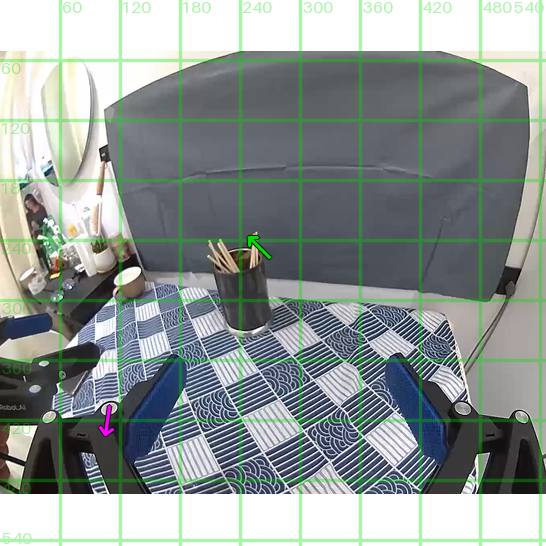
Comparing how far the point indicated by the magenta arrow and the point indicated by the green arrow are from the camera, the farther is the point indicated by the green arrow.
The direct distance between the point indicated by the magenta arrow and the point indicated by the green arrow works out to 61 centimetres.
